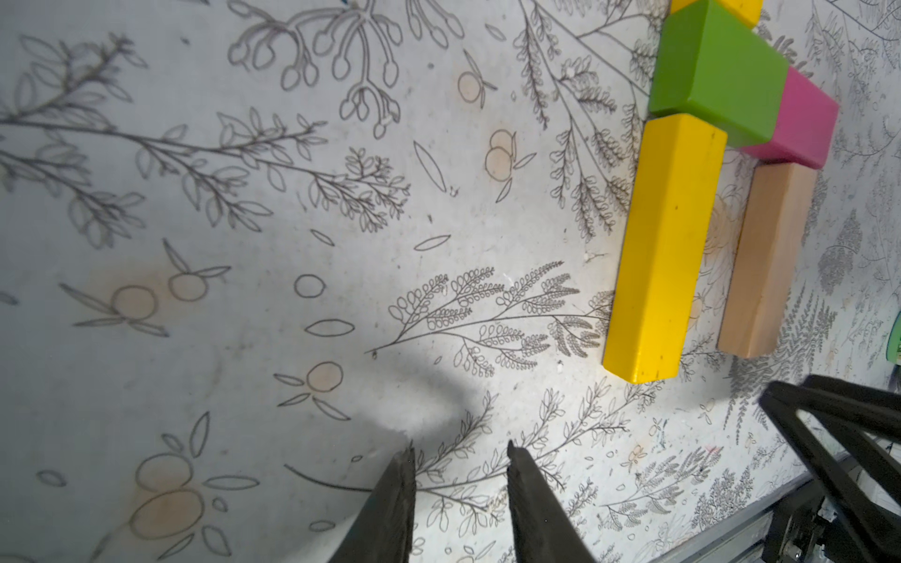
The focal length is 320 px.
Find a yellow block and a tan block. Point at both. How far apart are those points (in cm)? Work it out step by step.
Yellow block: pixel (683, 145), depth ≈ 10.7 cm
Tan block: pixel (780, 196), depth ≈ 14.7 cm
Gap across the image ≈ 7.5 cm
Depth gap = 14.7 - 10.7 = 4.0 cm
Distance = √(gap across the image² + depth gap²) = √(7.5² + 4.0²) = 8.5 cm
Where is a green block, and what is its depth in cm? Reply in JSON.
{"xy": [721, 73], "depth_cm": 10.7}
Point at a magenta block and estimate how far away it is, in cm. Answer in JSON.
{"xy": [799, 143], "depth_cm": 14.2}
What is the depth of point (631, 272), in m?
0.119
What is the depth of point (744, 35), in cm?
10.9
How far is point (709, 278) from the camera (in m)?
0.156
